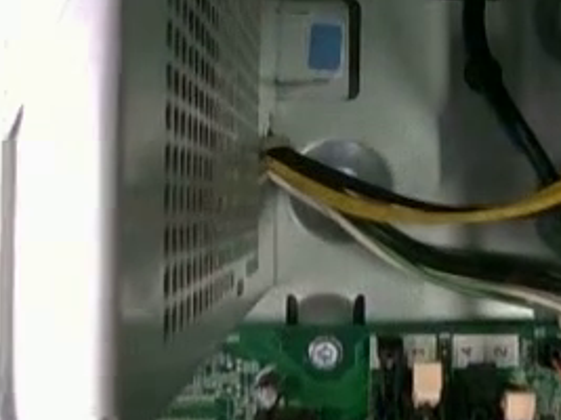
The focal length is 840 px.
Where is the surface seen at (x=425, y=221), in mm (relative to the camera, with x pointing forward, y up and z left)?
(174, -2, -31)

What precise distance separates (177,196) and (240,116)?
0.191 ft

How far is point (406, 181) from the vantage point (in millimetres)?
215

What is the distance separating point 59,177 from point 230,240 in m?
0.071

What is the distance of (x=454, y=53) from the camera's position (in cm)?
21.4

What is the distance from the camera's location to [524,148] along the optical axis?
212 millimetres

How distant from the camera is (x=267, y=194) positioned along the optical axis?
20.1 cm

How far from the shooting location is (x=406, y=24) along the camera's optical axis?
21.5cm

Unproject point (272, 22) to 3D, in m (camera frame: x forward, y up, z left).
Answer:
(0.205, 0.046, 0.002)

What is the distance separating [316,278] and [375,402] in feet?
0.114

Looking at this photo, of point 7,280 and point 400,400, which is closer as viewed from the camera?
point 7,280

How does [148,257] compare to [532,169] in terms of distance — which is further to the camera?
[532,169]

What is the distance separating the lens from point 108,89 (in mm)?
66

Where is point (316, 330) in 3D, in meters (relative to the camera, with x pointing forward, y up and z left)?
(0.207, -0.030, -0.009)

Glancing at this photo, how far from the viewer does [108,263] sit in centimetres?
6.6

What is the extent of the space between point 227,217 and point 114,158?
67mm

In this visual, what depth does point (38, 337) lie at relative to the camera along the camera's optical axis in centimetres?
6.6

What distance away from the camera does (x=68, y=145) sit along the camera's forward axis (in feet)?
0.215

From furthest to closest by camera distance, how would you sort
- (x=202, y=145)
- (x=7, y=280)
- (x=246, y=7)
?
1. (x=246, y=7)
2. (x=202, y=145)
3. (x=7, y=280)

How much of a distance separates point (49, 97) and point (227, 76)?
67 mm

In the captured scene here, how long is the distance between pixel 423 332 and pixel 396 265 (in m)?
0.019

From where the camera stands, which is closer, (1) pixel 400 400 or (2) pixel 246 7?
(2) pixel 246 7

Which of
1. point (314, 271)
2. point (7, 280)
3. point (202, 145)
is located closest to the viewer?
point (7, 280)
